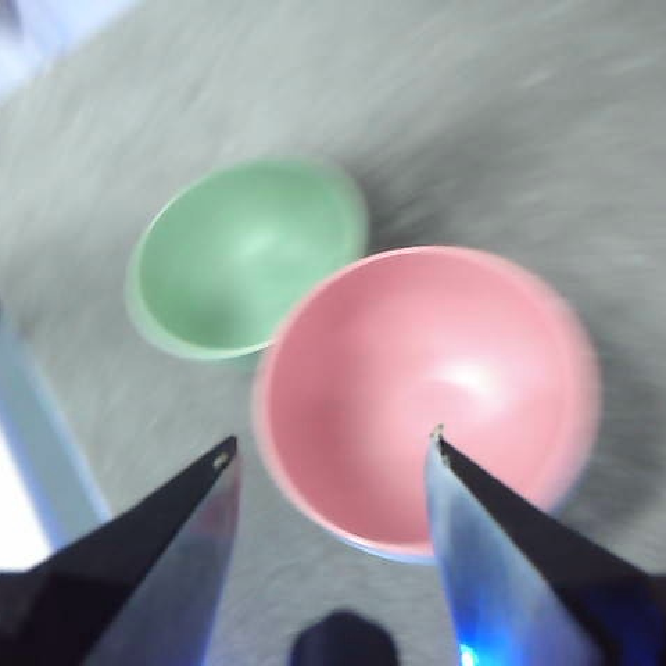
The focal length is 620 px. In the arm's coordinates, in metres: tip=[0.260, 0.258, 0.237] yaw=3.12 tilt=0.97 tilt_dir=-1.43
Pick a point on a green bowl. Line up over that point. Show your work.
Green bowl: pixel (232, 253)
Going straight down, the gripper lands at: (428, 621)
Offset right in the image: about -0.124 m
Offset up in the image: about 0.249 m
Image right, in the arm's axes = (cos(yaw), sin(yaw)) = (cos(3.12), sin(3.12)) = (-1.000, 0.022)
Image up, in the arm's axes = (-sin(yaw), cos(yaw)) = (-0.022, -1.000)
Move = offset right * image right + offset up * image up = -0.124 * (-1.000, 0.022) + 0.249 * (-0.022, -1.000) = (0.119, -0.252) m
Goal = tip + move = (0.260, 0.258) + (0.119, -0.252) = (0.379, 0.006) m
Length of the move = sqrt(0.119^2 + (-0.252)^2) = 0.279 m
Lined up already (within 0.02 m)? 0.279 >= 0.02, so no
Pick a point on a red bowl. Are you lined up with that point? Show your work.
Red bowl: pixel (416, 339)
Going straight down, the gripper lands at: (428, 621)
Offset right in the image: about 0.008 m
Offset up in the image: about 0.141 m
Image right, in the arm's axes = (cos(yaw), sin(yaw)) = (cos(3.12), sin(3.12)) = (-1.000, 0.022)
Image up, in the arm's axes = (-sin(yaw), cos(yaw)) = (-0.022, -1.000)
Move = offset right * image right + offset up * image up = 0.008 * (-1.000, 0.022) + 0.141 * (-0.022, -1.000) = (-0.011, -0.141) m
Goal = tip + move = (0.260, 0.258) + (-0.011, -0.141) = (0.249, 0.117) m
Length of the move = sqrt((-0.011)^2 + (-0.141)^2) = 0.141 m
Lined up (within 0.02 m)? 0.141 >= 0.02, so no
